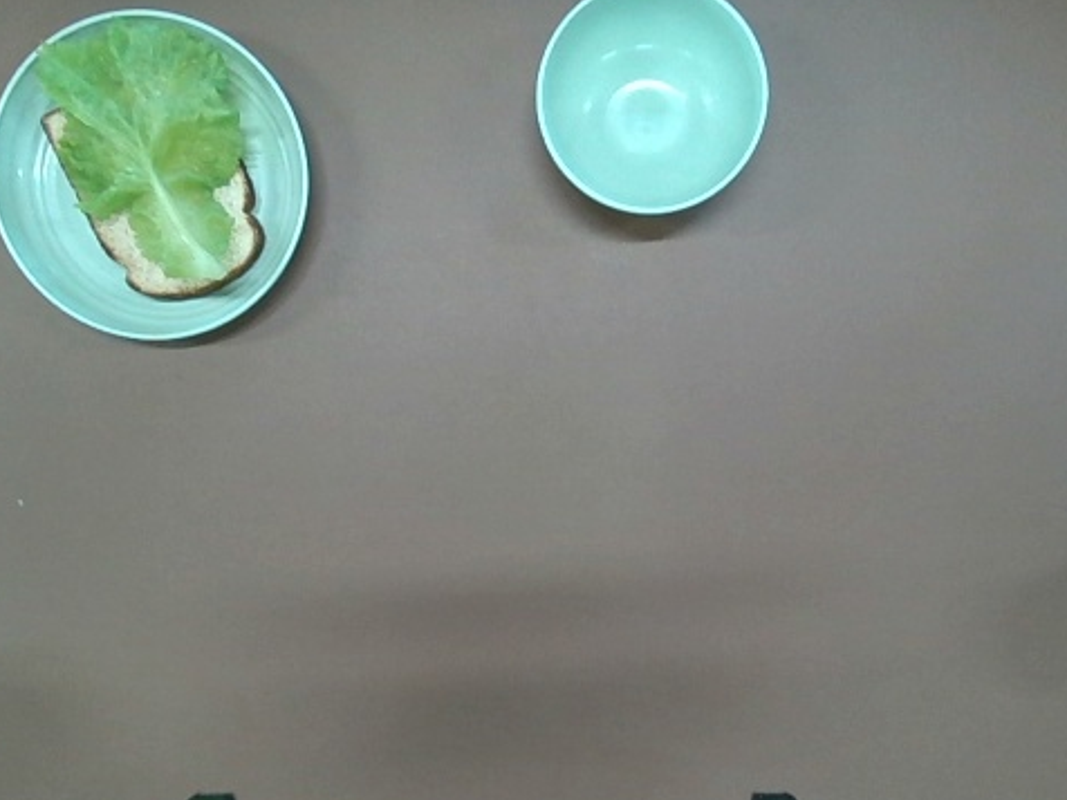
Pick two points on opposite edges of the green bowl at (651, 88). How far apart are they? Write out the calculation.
True size ≈ 13.6 cm
Edges: (536, 95), (767, 95)
Apparent size = 767 - 536 = 231 px
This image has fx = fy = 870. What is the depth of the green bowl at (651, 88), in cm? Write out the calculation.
Distance = focal length * true size / apparent size = 870 * 13.6 / 231 = 51.2 cm
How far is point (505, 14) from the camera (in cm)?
55.0
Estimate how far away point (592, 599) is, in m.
0.593
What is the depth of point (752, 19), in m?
0.551
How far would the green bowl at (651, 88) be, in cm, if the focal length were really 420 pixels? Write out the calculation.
Distance = focal length * true size / apparent size = 420 * 13.6 / 231 = 24.7 cm
